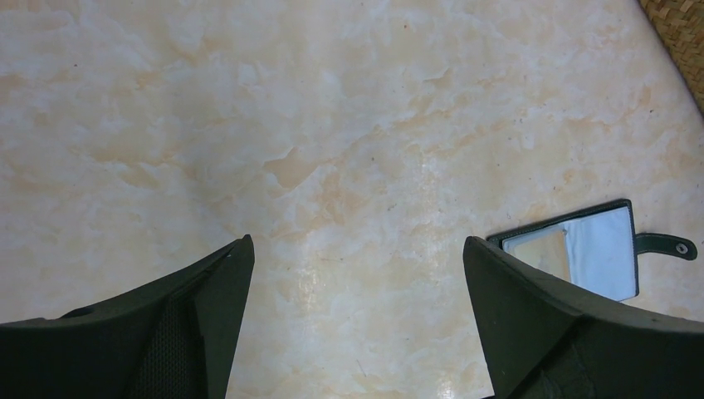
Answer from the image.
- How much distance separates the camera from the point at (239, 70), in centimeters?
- It's 27.5 cm away.
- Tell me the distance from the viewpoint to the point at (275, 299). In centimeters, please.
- 29.9 cm from the camera.
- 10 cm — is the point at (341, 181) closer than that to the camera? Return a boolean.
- False
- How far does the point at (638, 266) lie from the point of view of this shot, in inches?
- 14.2 in or so.
